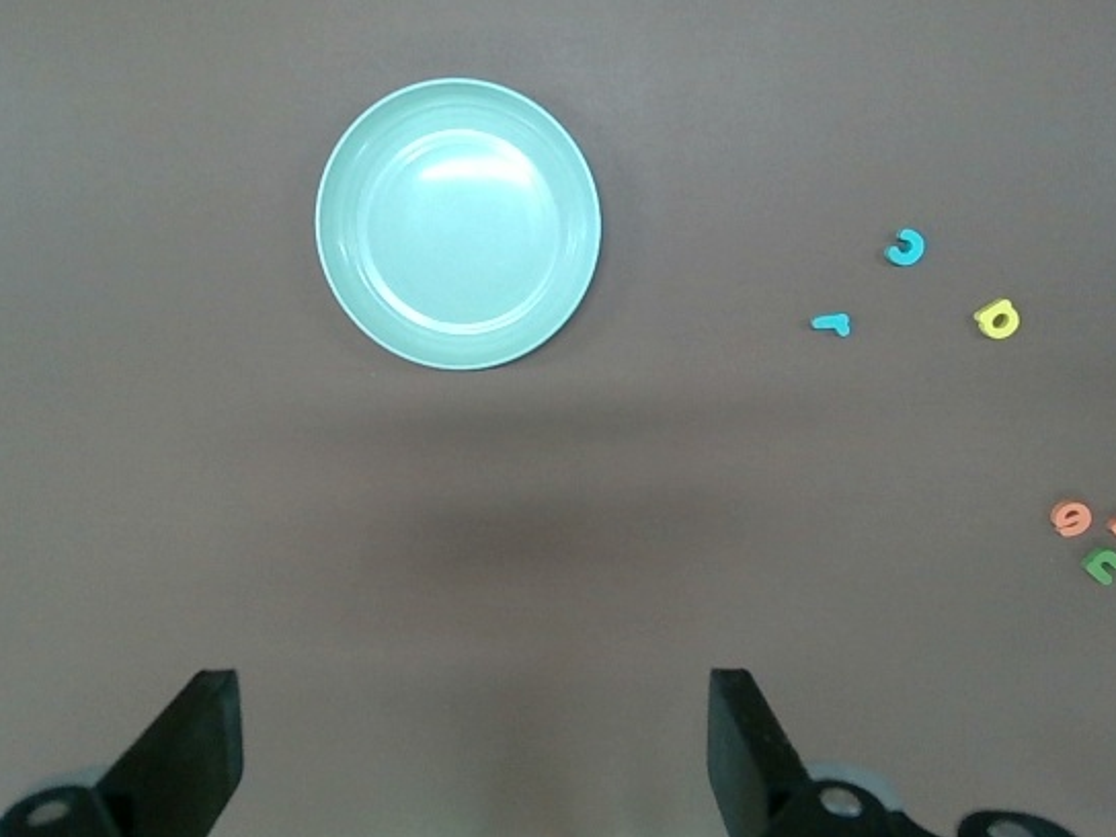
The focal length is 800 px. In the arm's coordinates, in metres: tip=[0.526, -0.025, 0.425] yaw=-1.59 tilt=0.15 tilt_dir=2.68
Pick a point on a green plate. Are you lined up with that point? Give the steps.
Green plate: pixel (454, 202)
Going straight down, the gripper lands at: (552, 339)
Error right in the image ≈ -0.068 m
Error up in the image ≈ 0.100 m
Image right, in the arm's axes = (cos(yaw), sin(yaw)) = (cos(-1.59), sin(-1.59)) = (-0.019, -1.000)
Image up, in the arm's axes = (-sin(yaw), cos(yaw)) = (1.000, -0.019)
Move = error right × image right + error up × image up = -0.068 × (-0.019, -1.000) + 0.100 × (1.000, -0.019) = (0.101, 0.066) m
Goal = tip + move = (0.526, -0.025) + (0.101, 0.066) = (0.627, 0.041) m
Distance to move = √(0.101² + 0.066²) = 0.121 m
Lined up (within 0.02 m)? 0.121 ≥ 0.02, so no
